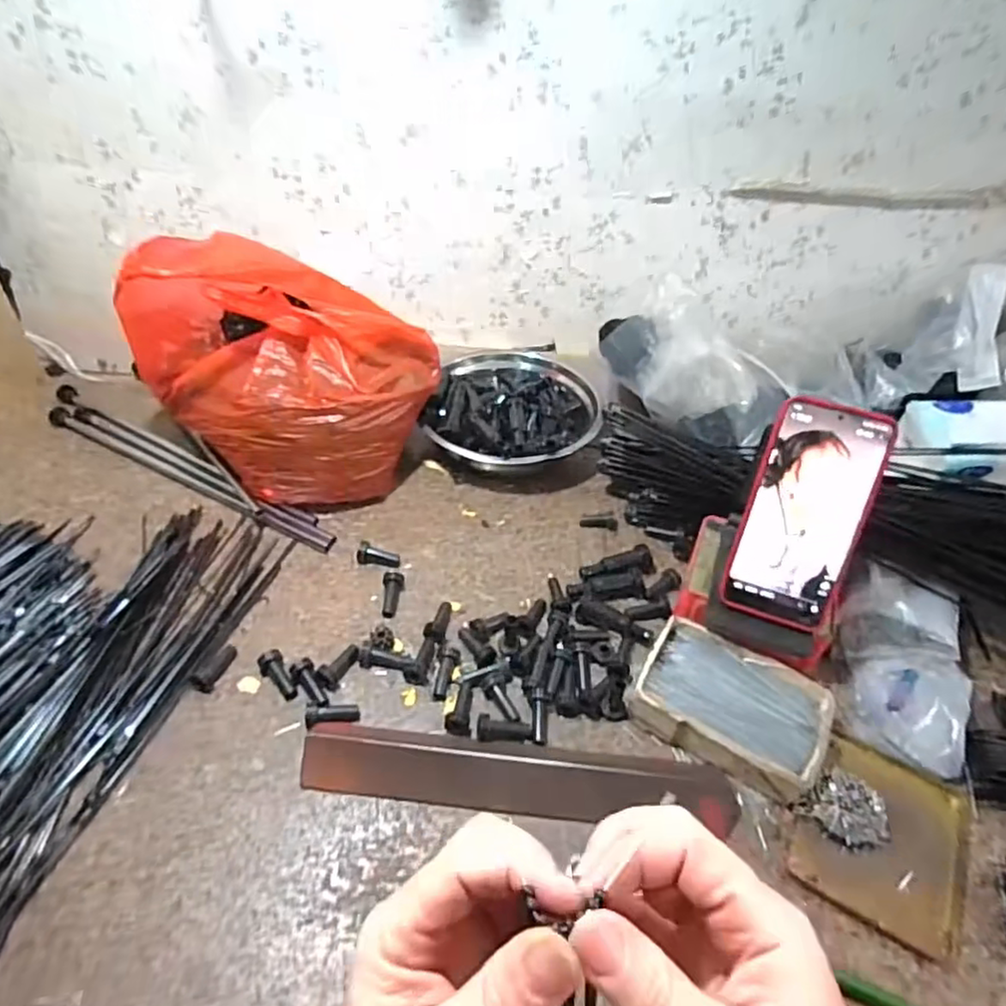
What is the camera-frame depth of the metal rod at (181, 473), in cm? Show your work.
Edge pixels: (55, 405), (335, 541)
Real size across the line of sight ≈ 31.4 cm
Size in the image = √((335 - 55)² + (541 - 405)²) = 311 px
Focal length ≈ 640 px
Depth = focal length × real size / size in the image = 640 × 31.4 / 311 = 64.6 cm
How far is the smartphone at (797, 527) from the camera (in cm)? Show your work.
Edge pixels: (844, 404), (768, 620)
Real size across the line of sight ≈ 16.8 cm
Size in the image = √((844 - 768)² + (620 - 404)²) = 229 px
Depth = focal length × real size / size in the image = 640 × 16.8 / 229 = 47.0 cm
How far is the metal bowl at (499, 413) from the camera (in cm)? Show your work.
Edge pixels: (419, 420), (602, 419)
Real size across the line of sight ≈ 19.9 cm
Size in the image = √((602 - 419)² + (420 - 419)²) = 183 px
Depth = focal length × real size / size in the image = 640 × 19.9 / 183 = 69.6 cm
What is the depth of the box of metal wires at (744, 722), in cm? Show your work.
Edge pixels: (643, 662), (826, 756)
Real size across the line of sight ≈ 15.2 cm
Size in the image = √((826 - 643)² + (756 - 662)²) = 206 px
Depth = focal length × real size / size in the image = 640 × 15.2 / 206 = 47.2 cm
